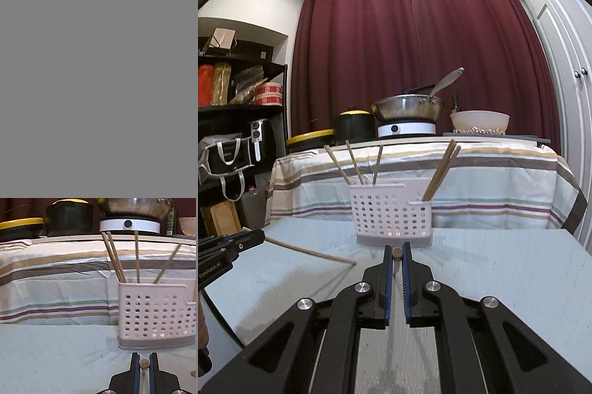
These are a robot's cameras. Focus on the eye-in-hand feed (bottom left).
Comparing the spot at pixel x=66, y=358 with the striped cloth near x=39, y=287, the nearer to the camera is the spot at pixel x=66, y=358.
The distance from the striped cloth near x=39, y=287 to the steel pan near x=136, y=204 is 443 millimetres.
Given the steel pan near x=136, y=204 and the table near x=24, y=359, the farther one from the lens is the steel pan.
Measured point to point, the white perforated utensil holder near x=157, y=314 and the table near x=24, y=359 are 300 millimetres apart.
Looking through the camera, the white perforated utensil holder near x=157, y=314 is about 364 millimetres away.
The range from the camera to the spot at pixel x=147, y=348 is 382 millimetres.
